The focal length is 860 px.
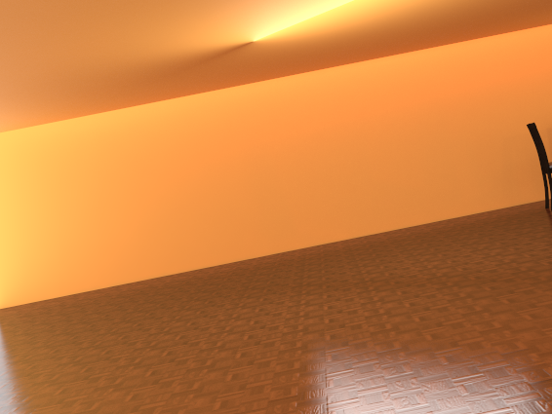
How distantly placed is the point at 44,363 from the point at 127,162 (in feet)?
13.7

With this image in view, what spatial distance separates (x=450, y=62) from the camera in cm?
872

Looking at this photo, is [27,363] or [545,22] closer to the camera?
[27,363]

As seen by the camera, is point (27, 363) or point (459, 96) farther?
point (459, 96)

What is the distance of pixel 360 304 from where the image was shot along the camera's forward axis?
15.6 feet

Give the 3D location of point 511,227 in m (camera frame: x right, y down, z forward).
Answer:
(1.90, 0.17, 6.90)

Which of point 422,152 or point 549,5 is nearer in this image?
point 549,5

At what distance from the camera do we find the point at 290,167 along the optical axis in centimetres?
885

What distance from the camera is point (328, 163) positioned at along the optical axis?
8824 mm

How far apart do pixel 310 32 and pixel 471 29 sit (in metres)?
2.15

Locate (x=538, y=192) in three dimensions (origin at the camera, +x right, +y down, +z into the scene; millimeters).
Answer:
(2699, -149, 8740)

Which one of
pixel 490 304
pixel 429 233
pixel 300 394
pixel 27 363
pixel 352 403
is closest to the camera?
pixel 352 403

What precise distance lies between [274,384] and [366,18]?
3231mm

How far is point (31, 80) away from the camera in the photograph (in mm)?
5784

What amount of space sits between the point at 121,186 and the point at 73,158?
564 mm

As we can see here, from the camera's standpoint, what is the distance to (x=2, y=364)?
207 inches

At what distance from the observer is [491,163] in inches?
344

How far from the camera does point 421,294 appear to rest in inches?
183

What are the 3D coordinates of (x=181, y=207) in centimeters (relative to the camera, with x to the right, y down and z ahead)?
(-96, 1, 892)

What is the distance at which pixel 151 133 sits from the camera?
29.2ft

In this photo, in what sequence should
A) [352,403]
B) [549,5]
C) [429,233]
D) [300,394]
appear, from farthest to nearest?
[429,233] > [549,5] > [300,394] > [352,403]

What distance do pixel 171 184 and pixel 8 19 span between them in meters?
4.97

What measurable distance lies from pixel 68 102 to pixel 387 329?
14.0ft
